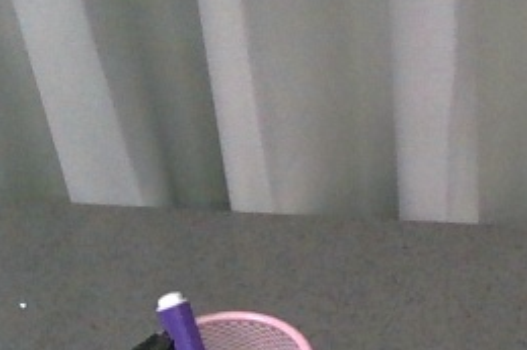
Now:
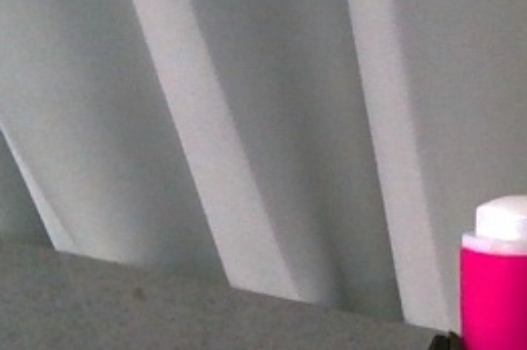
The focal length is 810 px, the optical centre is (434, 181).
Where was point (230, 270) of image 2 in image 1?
[74, 189]
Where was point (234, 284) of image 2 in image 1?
[79, 201]
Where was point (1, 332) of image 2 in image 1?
out of view
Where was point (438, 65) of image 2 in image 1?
out of view
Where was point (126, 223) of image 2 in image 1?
out of view
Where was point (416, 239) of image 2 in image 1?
[245, 134]
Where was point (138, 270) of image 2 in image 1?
out of view
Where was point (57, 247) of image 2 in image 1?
out of view
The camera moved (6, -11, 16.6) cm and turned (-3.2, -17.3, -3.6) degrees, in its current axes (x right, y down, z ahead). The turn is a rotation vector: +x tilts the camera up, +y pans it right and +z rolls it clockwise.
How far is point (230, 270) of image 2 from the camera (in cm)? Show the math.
In image 1: (74, 189)
Lens distortion: small
With the camera's turn undone = (74, 189) rotated by (3.2, 17.3, 3.6) degrees = (341, 131)
Parallax in y = 131 - 270 = -139 px
Pixels from centre = 131 - 181 = -50 px
Depth = (focal length × move down - pixels from centre × move ahead) / parallax = (810 × (-11) - (-50) × 16.6) / (-139) = (-8910 - (-830)) / (-139) = -8080 / (-139) = 58.1 cm
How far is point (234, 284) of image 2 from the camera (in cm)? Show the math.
In image 1: (79, 201)
Lens distortion: small
With the camera's turn undone = (79, 201) rotated by (3.2, 17.3, 3.6) degrees = (344, 142)
Parallax in y = 142 - 284 = -142 px
Pixels from centre = 142 - 181 = -39 px
Depth = (focal length × move down - pixels from centre × move ahead) / parallax = (810 × (-11) - (-39) × 16.6) / (-142) = (-8910 - (-647.4)) / (-142) = -8262.6 / (-142) = 58.2 cm
